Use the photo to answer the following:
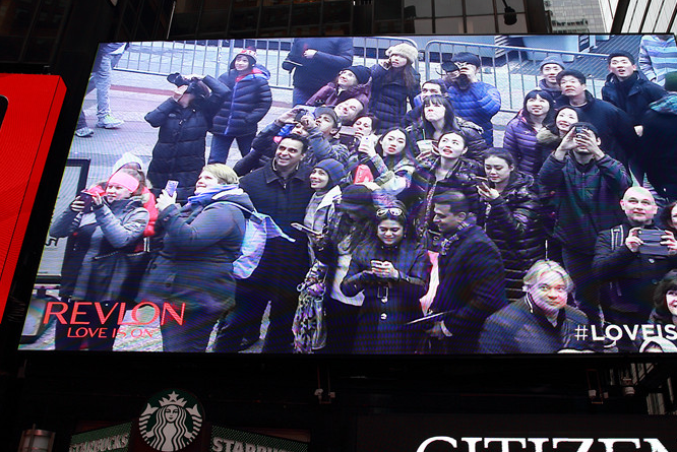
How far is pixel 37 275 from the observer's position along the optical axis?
17.2 meters

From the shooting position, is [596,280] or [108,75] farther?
[108,75]

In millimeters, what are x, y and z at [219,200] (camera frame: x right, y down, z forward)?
(-3029, -644, 17917)

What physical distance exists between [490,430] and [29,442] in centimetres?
1038

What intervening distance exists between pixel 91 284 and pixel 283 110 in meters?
6.86

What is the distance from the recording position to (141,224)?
17.7 metres

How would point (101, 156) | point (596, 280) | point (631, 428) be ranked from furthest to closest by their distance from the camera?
1. point (101, 156)
2. point (596, 280)
3. point (631, 428)

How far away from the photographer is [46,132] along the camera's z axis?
19.8 metres

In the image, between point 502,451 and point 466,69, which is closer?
point 502,451

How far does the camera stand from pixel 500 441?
13212 millimetres

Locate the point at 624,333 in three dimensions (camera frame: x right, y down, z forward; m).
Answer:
(6.33, 2.38, 15.00)

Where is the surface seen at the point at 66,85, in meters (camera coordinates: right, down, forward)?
(-8.18, -4.23, 21.53)

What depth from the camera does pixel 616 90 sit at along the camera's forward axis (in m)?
19.1

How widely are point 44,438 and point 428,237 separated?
1011 cm

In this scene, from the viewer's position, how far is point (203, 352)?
15626 millimetres

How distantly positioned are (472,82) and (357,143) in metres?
3.89

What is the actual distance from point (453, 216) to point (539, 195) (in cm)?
227

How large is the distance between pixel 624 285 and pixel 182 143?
11904 mm

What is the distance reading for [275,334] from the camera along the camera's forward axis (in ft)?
51.8

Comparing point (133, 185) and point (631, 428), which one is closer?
point (631, 428)

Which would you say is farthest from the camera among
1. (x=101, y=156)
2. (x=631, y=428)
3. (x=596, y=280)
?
(x=101, y=156)

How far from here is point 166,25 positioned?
29.1 m

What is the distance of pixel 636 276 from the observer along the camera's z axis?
15.8 m
